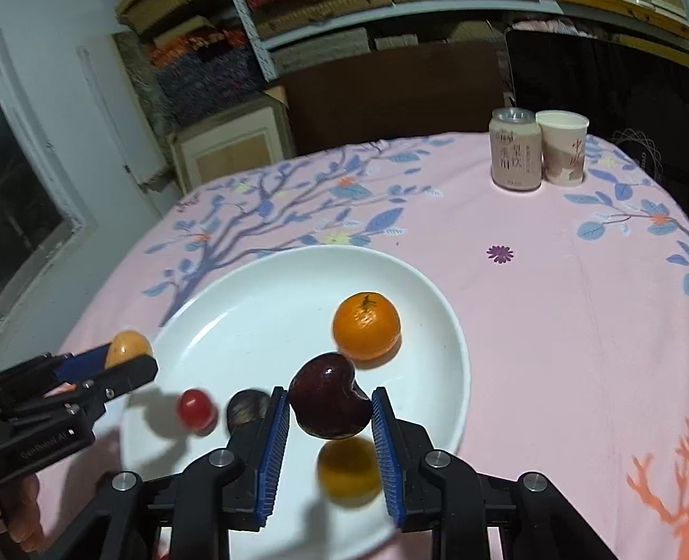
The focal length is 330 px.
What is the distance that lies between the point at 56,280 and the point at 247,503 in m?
1.427

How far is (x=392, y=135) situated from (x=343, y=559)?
1.284m

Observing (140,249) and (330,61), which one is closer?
(140,249)

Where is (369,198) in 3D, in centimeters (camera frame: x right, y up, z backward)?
(3.2, 10.4, -41.0)

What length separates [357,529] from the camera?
12.9 cm

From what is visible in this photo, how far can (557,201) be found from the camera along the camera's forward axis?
0.317 m

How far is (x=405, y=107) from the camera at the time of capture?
1101 millimetres

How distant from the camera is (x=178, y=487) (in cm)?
5.8

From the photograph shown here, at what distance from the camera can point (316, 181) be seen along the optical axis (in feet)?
1.619

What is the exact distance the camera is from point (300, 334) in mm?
262

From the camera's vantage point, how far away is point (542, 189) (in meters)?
0.344

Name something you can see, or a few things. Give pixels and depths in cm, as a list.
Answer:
- dark red fruit [331,403]: 10.7 cm
- paper cup [563,146]: 30.2 cm
- drink can [515,151]: 31.9 cm
- small red fruit [196,411]: 19.9 cm
- orange mandarin [365,325]: 20.5 cm
- yellow fruit [348,473]: 13.8 cm

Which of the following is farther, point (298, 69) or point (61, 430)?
point (298, 69)

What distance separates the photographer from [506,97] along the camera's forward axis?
3.169 ft

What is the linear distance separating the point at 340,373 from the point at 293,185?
0.447 meters

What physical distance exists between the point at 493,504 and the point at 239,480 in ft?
0.207

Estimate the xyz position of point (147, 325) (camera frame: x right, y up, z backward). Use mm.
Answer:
(-236, -50, -342)

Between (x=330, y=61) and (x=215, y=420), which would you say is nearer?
(x=215, y=420)
